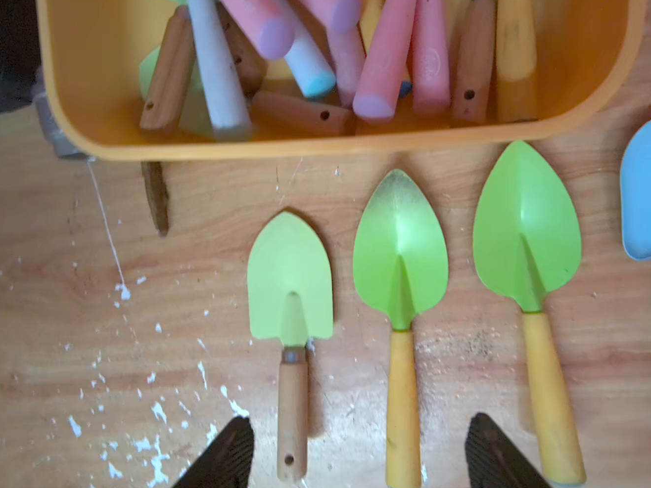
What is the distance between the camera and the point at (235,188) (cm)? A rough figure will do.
29 centimetres.

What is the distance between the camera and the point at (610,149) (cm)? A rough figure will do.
21 centimetres.

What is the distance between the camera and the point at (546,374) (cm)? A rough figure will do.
21 centimetres.

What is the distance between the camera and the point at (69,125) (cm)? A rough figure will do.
24 centimetres.

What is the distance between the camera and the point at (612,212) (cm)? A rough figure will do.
21 centimetres.

